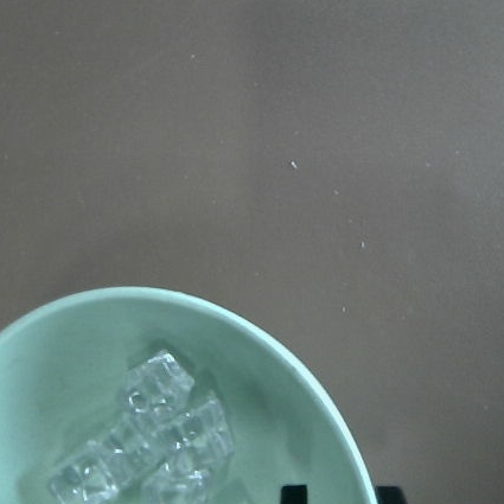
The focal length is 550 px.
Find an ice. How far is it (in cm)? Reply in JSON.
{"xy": [157, 387], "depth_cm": 19.4}
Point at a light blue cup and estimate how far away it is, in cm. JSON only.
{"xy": [36, 390], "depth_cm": 19.1}
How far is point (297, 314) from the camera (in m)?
0.202
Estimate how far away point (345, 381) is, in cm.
19.8
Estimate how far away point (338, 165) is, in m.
0.206
